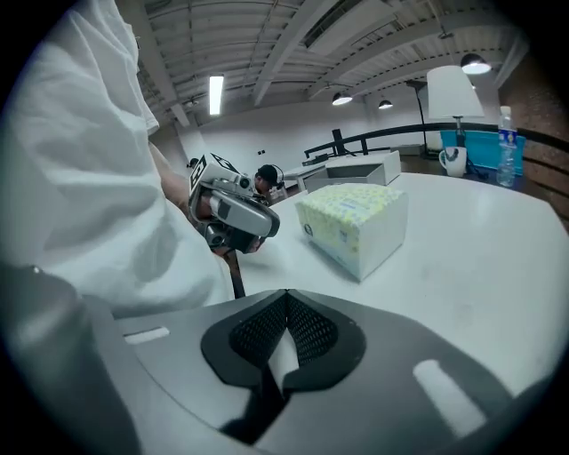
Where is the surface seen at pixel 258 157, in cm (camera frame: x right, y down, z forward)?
(-75.7, -185.7, 343.7)

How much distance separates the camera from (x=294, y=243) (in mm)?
247

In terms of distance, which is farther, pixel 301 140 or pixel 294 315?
pixel 301 140

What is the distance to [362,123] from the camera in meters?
3.961

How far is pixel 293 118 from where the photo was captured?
3402mm

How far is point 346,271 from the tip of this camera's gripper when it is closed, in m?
0.092

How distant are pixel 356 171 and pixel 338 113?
5.171 m

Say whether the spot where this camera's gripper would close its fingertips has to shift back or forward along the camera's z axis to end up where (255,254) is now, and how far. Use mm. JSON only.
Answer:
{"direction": "forward", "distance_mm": 152}

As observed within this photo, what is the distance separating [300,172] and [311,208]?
123.1cm

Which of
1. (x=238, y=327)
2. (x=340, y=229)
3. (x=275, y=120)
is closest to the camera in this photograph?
(x=238, y=327)

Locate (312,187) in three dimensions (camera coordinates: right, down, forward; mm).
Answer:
(91, -129, 442)

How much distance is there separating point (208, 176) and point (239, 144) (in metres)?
3.842

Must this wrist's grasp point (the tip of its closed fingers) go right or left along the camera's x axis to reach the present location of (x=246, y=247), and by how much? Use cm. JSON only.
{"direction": "left", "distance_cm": 5.6}

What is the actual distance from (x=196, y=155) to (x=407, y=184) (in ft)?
12.859

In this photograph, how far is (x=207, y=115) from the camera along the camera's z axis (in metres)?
2.593

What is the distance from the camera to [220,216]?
0.163 meters

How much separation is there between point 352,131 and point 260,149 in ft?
11.123

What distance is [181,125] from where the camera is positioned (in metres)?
2.426

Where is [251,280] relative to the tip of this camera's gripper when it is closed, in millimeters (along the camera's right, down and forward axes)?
(-48, 35, 94)

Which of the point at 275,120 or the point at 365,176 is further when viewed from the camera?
the point at 275,120

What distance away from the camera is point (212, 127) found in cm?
286.3

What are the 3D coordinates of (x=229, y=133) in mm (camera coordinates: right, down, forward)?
(-1501, -2454, 3047)

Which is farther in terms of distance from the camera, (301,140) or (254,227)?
(301,140)

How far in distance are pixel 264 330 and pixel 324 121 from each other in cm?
511.3

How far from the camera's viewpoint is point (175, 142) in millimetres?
2615

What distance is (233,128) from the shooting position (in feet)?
9.958

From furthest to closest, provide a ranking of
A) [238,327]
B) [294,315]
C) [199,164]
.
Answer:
[199,164] > [294,315] > [238,327]
